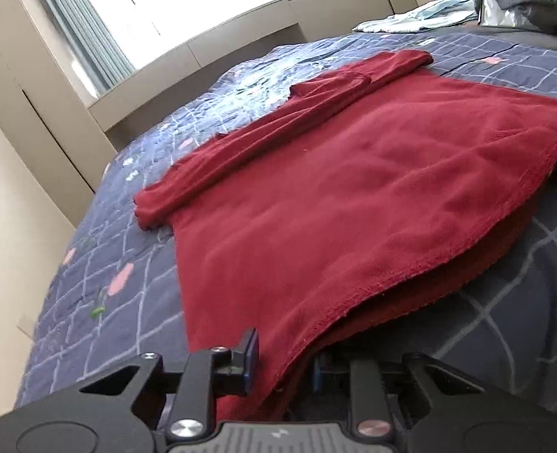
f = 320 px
The photo places the spot at x=284, y=239 at a depth of 9 in.
Of the spot at x=255, y=156 and the spot at x=358, y=435, nearest the camera position is the spot at x=358, y=435.
The range from the camera to the spot at x=513, y=178 is 5 in.
The spot at x=260, y=165 and the spot at x=322, y=19 differ in depth, and the closer of them is the spot at x=260, y=165.
The estimated depth of the spot at x=300, y=266 from the camera is 8 in.
Measured in 3D, the distance from the spot at x=260, y=165 to the spot at x=322, y=19 is 77 in.
